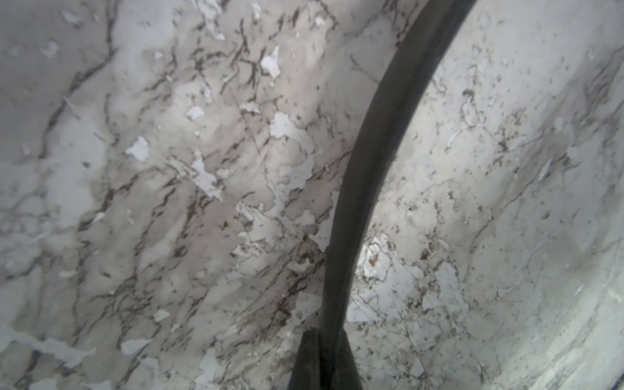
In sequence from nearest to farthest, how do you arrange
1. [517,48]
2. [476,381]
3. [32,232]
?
[32,232], [517,48], [476,381]

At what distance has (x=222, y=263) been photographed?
91 millimetres

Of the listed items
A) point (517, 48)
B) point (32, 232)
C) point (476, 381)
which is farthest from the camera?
point (476, 381)

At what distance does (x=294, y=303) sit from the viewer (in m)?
0.101

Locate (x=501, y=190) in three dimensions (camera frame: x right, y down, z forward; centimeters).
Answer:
(9.7, -0.2, 12.2)

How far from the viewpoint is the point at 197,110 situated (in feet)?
0.268

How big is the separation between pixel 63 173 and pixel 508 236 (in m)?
0.192

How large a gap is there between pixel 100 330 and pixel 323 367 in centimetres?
7.8

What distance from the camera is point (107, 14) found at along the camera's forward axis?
0.072 meters

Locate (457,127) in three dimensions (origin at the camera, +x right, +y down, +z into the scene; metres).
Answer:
(0.066, -0.028, 0.109)

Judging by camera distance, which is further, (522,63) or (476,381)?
(476,381)

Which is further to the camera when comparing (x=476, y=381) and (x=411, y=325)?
(x=476, y=381)

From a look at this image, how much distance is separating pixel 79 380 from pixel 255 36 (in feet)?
0.417

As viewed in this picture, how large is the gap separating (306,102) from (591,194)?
180 mm

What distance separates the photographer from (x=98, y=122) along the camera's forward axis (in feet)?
0.247

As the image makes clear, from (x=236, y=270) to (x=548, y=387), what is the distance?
0.231 metres

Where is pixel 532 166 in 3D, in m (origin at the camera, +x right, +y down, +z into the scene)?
(0.116, -0.014, 0.125)

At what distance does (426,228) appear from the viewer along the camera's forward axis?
11.3 cm

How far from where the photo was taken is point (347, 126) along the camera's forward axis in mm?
96

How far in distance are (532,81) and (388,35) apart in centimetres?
8.0

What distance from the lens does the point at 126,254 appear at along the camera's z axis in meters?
0.082

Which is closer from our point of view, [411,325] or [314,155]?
[314,155]

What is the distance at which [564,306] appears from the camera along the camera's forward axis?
0.153 metres
